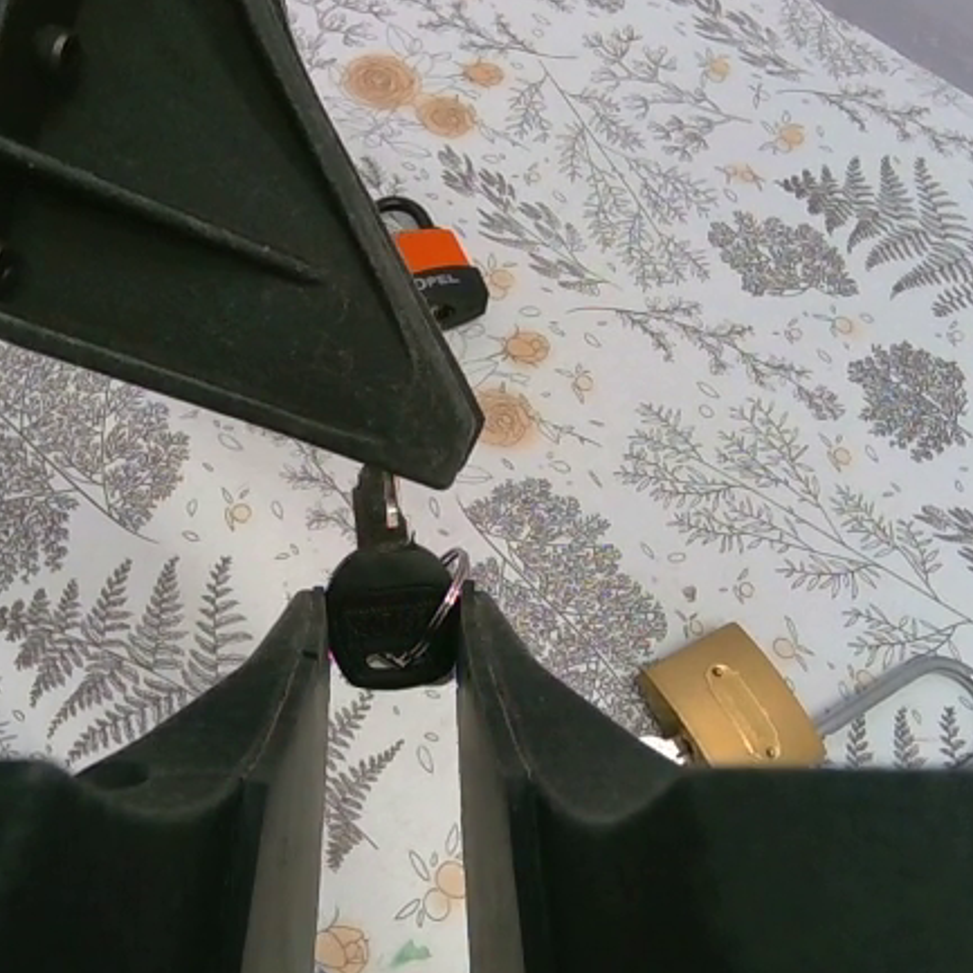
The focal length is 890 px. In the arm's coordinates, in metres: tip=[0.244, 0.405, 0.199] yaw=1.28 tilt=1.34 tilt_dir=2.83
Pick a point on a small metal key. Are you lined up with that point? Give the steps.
Small metal key: at (392, 596)
Spot straight below the gripper: (397, 613)
Error right in the image ≈ -0.002 m
Error up in the image ≈ -0.001 m
Image right, in the arm's axes = (cos(yaw), sin(yaw)) = (cos(1.28), sin(1.28)) = (0.287, 0.958)
Image up, in the arm's axes = (-sin(yaw), cos(yaw)) = (-0.958, 0.287)
Move = error right × image right + error up × image up = -0.002 × (0.287, 0.958) + (-0.001) × (-0.958, 0.287) = (0.000, -0.002) m
Goal = tip + move = (0.244, 0.405) + (0.000, -0.002) = (0.244, 0.403) m
Distance to move = √(0.000² + (-0.002)²) = 0.002 m
Lined up (within 0.02 m)? 0.002 < 0.02, so yes
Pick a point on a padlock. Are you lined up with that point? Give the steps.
Padlock: at (452, 286)
Spot straight below the gripper: (397, 613)
Error right in the image ≈ 0.030 m
Error up in the image ≈ 0.198 m
Image right, in the arm's axes = (cos(yaw), sin(yaw)) = (cos(1.28), sin(1.28)) = (0.287, 0.958)
Image up, in the arm's axes = (-sin(yaw), cos(yaw)) = (-0.958, 0.287)
Move = error right × image right + error up × image up = 0.030 × (0.287, 0.958) + 0.198 × (-0.958, 0.287) = (-0.181, 0.086) m
Goal = tip + move = (0.244, 0.405) + (-0.181, 0.086) = (0.063, 0.491) m
Distance to move = √((-0.181)² + 0.086²) = 0.200 m
Lined up (within 0.02 m)? 0.200 ≥ 0.02, so no
